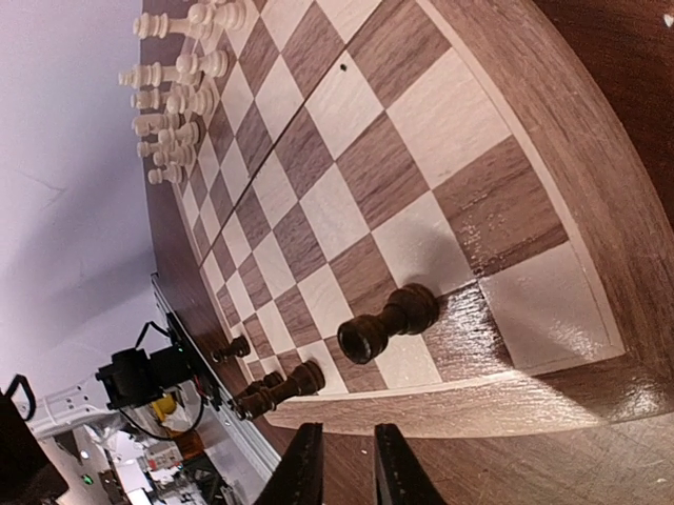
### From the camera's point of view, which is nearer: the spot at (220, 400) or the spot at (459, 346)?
the spot at (459, 346)

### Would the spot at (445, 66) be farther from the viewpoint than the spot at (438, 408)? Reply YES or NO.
NO

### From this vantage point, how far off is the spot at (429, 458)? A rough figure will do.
7 in

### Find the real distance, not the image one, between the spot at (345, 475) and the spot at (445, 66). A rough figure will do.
11 in

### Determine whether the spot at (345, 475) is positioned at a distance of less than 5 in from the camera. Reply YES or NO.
NO

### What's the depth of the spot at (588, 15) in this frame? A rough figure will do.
3 in

